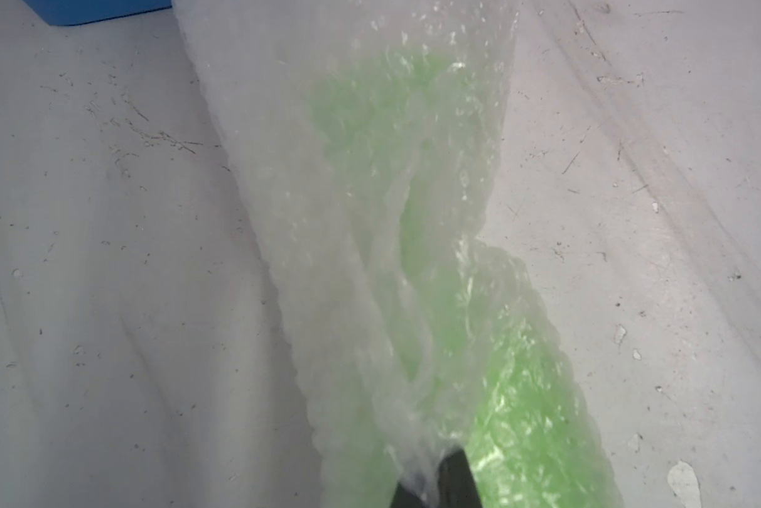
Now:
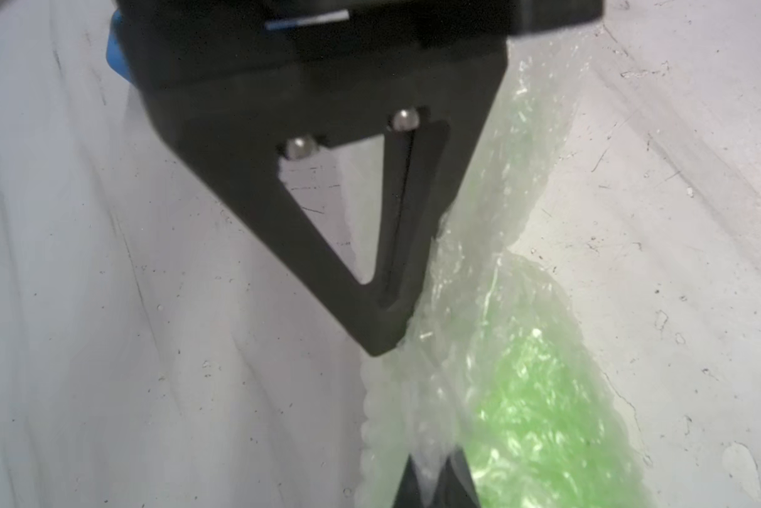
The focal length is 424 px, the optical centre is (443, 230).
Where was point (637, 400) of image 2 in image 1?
[592, 415]
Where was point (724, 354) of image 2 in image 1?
[677, 373]
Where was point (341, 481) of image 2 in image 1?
[252, 498]
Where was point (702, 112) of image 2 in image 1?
[672, 130]
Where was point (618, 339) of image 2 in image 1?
[577, 351]
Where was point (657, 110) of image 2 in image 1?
[630, 120]
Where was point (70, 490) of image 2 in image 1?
out of view
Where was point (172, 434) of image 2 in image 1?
[21, 437]
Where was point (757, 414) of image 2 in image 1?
[703, 433]
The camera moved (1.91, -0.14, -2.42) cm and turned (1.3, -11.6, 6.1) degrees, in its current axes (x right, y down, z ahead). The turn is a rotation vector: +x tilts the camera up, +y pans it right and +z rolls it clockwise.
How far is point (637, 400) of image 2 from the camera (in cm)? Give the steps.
Match in image 1: (592, 415)
Lens distortion: small, but non-square pixels can throw off triangulation
Estimated depth ≈ 18.0 cm
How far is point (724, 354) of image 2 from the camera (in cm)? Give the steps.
Match in image 1: (677, 373)
Lens distortion: small, but non-square pixels can throw off triangulation
Estimated depth ≈ 17.5 cm
